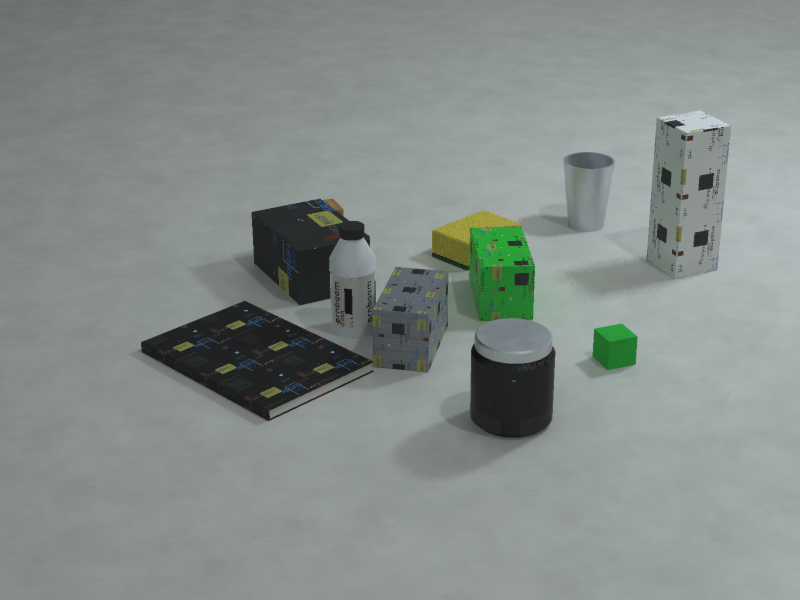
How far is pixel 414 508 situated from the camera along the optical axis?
145.0 cm

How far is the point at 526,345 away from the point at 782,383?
33.5cm

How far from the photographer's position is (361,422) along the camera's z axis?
1.601 metres

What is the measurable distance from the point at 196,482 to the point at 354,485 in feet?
0.527

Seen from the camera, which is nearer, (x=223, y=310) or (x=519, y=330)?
(x=519, y=330)

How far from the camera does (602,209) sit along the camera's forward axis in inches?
81.29

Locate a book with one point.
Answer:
(257, 359)

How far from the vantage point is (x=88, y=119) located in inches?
99.85

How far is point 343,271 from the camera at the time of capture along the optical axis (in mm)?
1744

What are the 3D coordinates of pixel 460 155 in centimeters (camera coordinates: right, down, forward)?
(9.7, -23.1, 236.2)

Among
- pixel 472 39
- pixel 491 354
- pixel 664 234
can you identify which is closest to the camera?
pixel 491 354

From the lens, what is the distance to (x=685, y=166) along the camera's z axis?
186.4 cm

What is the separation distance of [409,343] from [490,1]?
1.726 m

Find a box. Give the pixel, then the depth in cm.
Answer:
[687,193], 188.2 cm

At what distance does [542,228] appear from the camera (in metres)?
2.088

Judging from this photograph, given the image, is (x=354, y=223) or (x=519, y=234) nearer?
(x=354, y=223)

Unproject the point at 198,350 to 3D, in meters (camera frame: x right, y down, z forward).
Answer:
(-0.236, 0.059, 1.728)

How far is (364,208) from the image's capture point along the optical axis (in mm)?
2160

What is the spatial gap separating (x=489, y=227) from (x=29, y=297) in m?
0.598
